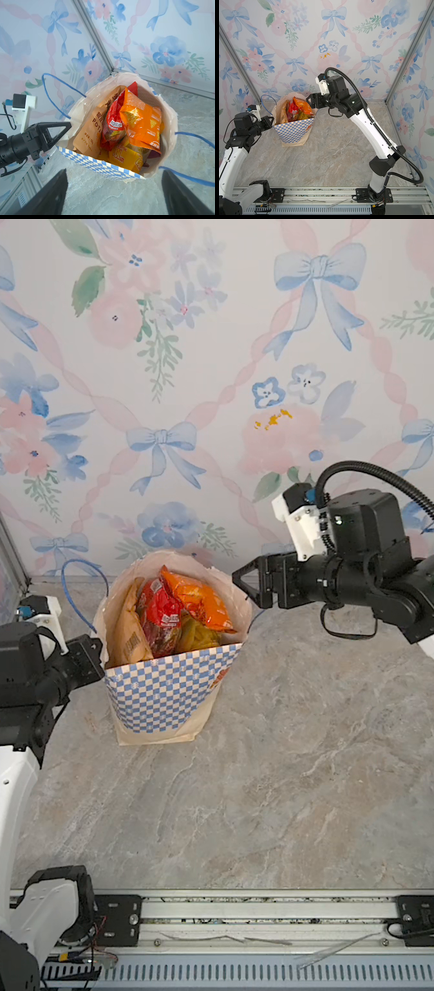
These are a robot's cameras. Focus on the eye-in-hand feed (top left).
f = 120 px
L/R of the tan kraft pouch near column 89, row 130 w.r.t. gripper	left
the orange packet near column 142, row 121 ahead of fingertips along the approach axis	7 inches
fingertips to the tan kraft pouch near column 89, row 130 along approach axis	8 inches
